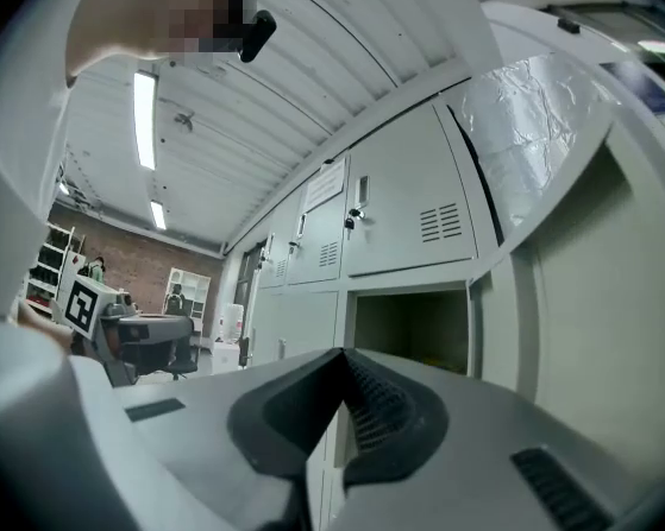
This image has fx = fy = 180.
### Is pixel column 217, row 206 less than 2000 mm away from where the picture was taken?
No.

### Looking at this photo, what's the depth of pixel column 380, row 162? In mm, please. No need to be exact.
412 mm.

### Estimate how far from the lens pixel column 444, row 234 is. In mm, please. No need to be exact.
259 mm.

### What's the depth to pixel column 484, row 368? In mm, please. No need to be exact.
161 mm.

